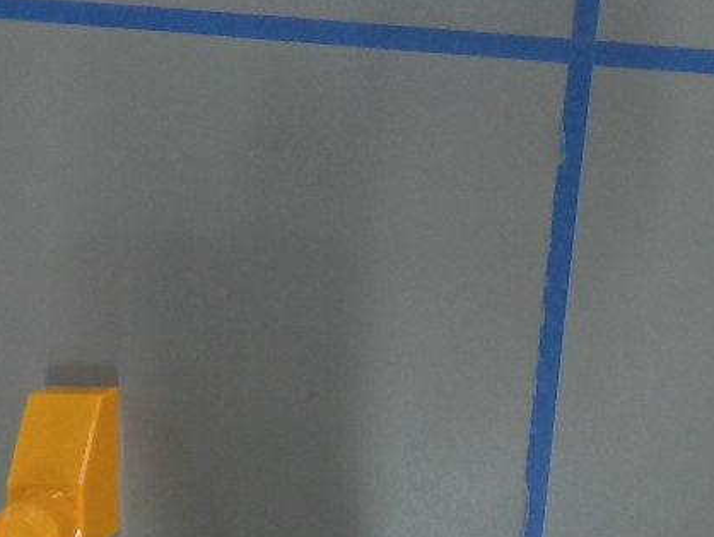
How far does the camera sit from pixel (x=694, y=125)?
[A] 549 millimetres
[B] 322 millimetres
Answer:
B
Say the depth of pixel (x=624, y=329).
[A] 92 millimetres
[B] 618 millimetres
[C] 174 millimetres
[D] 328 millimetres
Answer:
D
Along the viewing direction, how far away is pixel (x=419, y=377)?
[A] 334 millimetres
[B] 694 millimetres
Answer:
A
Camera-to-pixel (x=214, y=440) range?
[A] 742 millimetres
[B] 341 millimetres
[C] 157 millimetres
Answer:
B
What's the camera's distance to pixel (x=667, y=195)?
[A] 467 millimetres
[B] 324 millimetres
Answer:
B
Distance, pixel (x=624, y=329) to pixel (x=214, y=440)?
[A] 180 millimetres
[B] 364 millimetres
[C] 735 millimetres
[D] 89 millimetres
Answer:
A
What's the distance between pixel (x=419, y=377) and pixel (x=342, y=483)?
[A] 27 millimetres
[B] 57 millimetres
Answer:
B
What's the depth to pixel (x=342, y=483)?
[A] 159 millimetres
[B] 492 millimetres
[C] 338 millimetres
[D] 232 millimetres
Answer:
C
